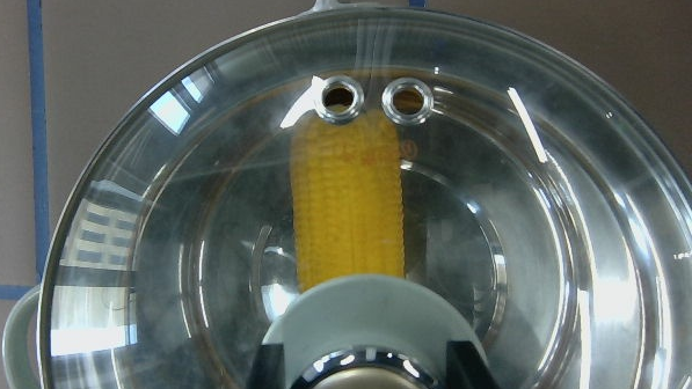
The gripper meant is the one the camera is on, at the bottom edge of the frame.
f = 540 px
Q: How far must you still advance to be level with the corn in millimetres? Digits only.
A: 69
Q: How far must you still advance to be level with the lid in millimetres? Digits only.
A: 86
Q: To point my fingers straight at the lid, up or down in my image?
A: up
